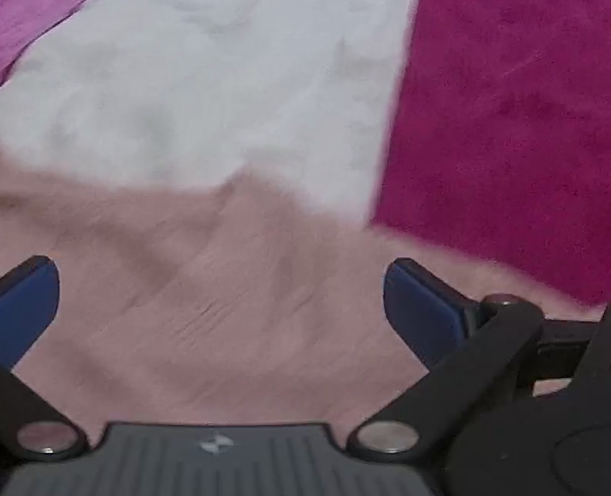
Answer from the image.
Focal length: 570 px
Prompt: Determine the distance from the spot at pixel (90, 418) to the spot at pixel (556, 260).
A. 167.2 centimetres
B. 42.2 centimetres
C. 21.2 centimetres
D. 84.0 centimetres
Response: C. 21.2 centimetres

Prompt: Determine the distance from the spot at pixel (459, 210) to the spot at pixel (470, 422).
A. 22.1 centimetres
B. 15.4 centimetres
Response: A. 22.1 centimetres

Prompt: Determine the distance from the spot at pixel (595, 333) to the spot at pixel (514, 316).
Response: 1.5 centimetres

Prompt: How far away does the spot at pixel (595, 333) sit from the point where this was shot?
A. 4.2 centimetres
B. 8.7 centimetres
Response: B. 8.7 centimetres

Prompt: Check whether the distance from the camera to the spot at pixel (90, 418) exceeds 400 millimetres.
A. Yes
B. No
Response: B. No

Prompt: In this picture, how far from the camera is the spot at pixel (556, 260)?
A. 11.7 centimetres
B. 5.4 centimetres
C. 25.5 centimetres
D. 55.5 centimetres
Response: C. 25.5 centimetres

